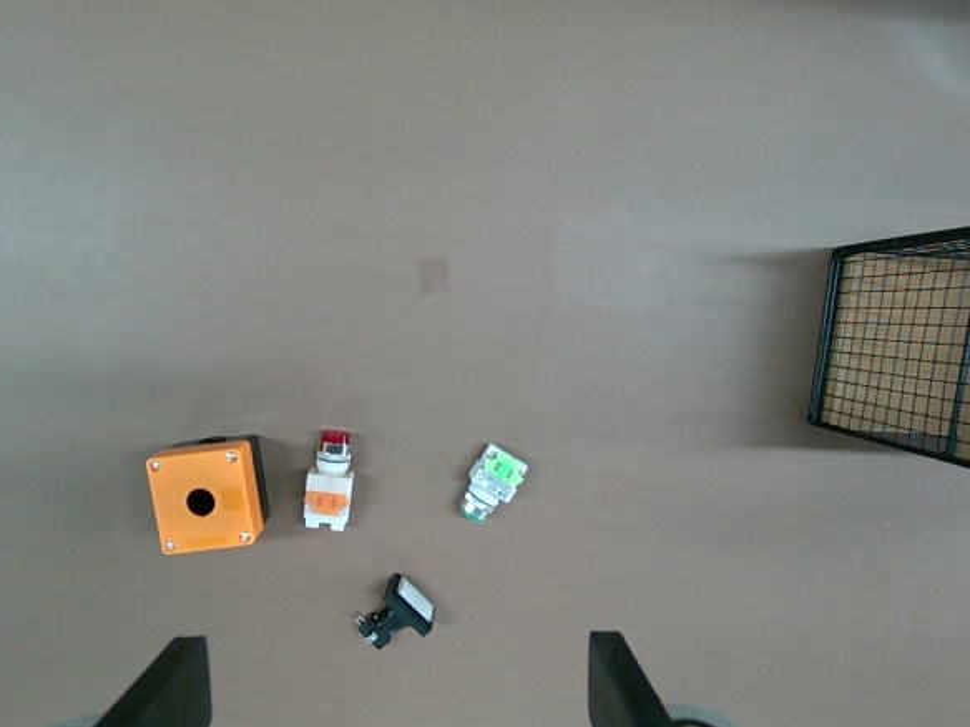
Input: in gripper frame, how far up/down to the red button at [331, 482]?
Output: 3.3 centimeters down
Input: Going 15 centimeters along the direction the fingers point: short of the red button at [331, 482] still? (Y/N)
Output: Y
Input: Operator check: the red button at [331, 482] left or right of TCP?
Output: Left
